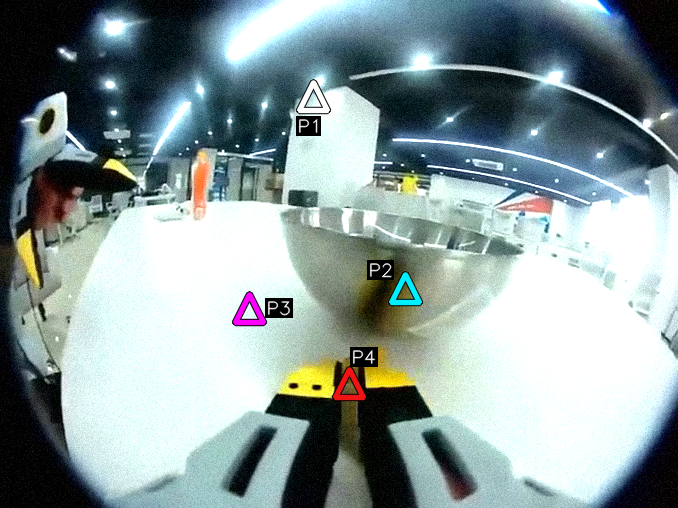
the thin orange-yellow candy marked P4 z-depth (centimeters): 11.3
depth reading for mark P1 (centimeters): 291.0
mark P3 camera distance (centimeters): 19.6
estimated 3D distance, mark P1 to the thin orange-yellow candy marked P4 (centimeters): 388.0
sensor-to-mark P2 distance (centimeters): 10.2
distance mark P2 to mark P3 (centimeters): 15.7
